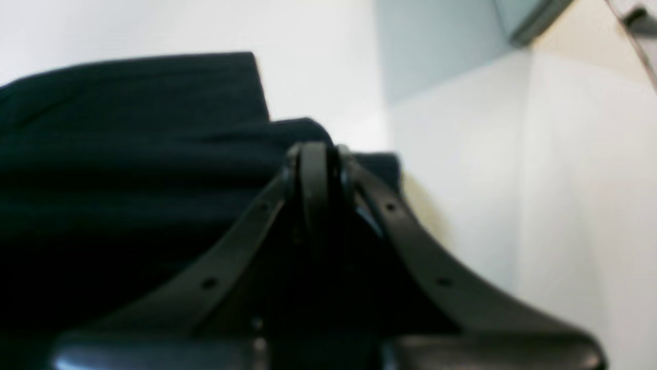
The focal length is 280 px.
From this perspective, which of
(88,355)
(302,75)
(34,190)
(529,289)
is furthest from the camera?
(302,75)

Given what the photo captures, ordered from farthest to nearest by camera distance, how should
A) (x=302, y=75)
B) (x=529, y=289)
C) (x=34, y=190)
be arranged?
1. (x=302, y=75)
2. (x=529, y=289)
3. (x=34, y=190)

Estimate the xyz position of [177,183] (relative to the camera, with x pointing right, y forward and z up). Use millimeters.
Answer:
(-87, 161, 1)

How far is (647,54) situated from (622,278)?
0.908 ft

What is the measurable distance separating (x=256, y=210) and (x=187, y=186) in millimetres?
98

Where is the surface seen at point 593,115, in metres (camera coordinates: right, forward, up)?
(0.239, 0.252, 0.063)

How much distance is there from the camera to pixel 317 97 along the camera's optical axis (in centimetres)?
21.7

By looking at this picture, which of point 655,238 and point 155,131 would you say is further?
point 655,238

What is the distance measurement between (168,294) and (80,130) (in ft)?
0.560

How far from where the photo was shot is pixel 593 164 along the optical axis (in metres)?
0.230

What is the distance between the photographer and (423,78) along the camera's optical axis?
24.0 cm

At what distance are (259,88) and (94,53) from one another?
0.129 meters

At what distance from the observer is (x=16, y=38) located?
8.03 inches

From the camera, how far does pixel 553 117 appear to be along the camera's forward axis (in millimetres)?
244

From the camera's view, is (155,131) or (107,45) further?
(107,45)

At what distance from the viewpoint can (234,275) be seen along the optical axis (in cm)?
6.0

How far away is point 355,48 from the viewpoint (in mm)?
242

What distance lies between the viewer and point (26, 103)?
0.543ft

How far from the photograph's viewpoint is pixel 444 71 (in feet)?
0.808

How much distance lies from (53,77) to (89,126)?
0.145 feet

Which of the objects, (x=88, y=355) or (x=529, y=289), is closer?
(x=88, y=355)

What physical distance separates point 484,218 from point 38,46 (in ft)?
1.144

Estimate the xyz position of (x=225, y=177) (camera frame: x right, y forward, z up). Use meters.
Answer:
(-0.061, 0.165, 0.005)
